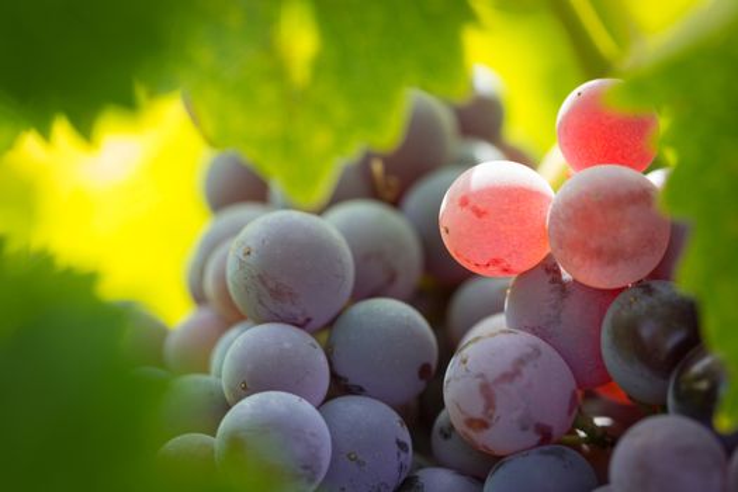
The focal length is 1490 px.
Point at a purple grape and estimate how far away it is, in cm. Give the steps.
Pixel: (509, 392)
Opposite edges: (446, 380), (577, 405)
Size in pixels = sqrt((577 - 446)^2 + (405 - 380)^2) = 133 px
Actual size: about 1.5 cm
Depth = focal length * actual size / size in pixels = 1490 * 1.5 / 133 = 16.8 cm
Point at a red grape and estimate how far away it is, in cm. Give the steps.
Pixel: (603, 130)
Opposite edges: (558, 110), (655, 152)
Size in pixels = sqrt((655 - 558)^2 + (152 - 110)^2) = 106 px
Actual size: about 1.2 cm
Depth = focal length * actual size / size in pixels = 1490 * 1.2 / 106 = 16.9 cm
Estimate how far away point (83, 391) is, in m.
0.14
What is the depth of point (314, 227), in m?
0.18
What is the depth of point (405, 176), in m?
0.22
